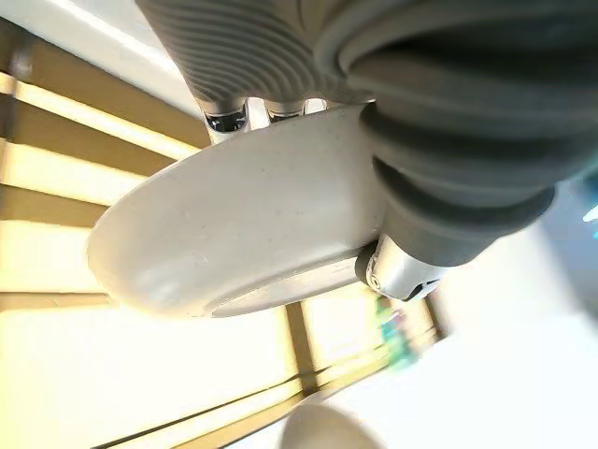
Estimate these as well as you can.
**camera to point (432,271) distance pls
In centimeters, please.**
Maybe 9 centimeters.

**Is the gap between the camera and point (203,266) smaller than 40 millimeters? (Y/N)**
N

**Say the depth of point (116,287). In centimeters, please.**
I'd estimate 10 centimeters.

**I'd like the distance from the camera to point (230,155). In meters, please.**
Somewhere near 0.09 meters.

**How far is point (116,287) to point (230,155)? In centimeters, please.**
Roughly 6 centimeters.

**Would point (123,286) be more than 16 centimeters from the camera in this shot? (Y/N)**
N

